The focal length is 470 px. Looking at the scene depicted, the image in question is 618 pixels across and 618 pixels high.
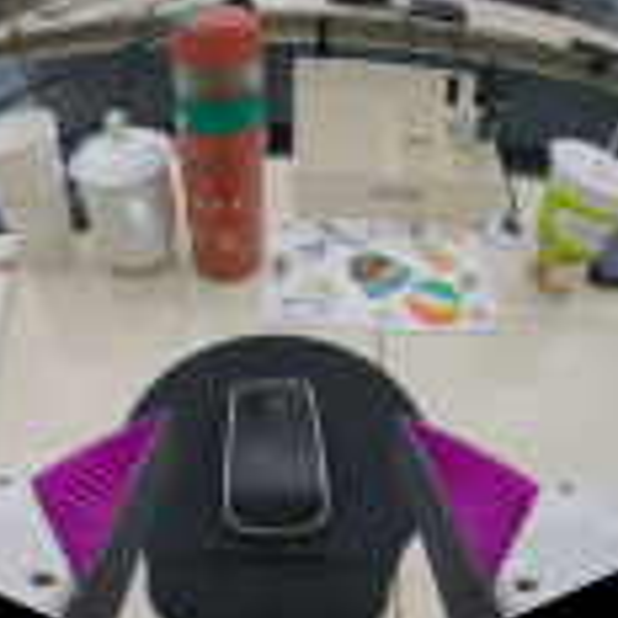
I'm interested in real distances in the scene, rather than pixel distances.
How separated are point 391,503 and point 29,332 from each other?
315 mm

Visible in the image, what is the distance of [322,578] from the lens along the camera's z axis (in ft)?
0.779

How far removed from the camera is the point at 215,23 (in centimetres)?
25.5

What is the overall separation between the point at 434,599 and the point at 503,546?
19.5 cm

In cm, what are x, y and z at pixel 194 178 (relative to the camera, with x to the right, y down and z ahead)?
(-8.5, -9.6, 33.1)

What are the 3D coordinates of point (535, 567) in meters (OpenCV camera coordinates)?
(0.045, 0.053, 0.074)

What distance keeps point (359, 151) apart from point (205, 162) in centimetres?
21.4

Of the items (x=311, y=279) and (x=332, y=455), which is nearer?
(x=332, y=455)

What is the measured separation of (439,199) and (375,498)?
309 mm

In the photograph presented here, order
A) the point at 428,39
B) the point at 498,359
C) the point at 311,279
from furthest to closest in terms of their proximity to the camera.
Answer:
1. the point at 428,39
2. the point at 311,279
3. the point at 498,359

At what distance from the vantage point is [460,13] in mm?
1223

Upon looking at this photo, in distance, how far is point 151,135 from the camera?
352 millimetres

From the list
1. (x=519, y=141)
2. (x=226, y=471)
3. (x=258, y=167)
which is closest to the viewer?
(x=226, y=471)

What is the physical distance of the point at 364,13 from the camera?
4.057 ft

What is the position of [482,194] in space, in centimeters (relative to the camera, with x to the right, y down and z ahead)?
(18.4, -11.6, 45.7)

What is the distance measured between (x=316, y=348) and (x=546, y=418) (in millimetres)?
191

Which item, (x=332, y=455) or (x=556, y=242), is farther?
(x=556, y=242)

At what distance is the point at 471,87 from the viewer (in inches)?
18.54

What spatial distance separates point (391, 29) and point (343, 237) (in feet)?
3.831

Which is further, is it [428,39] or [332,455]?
[428,39]

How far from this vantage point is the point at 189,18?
257 mm

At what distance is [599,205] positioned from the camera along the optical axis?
1.037ft

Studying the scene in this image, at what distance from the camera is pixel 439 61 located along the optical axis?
1323mm
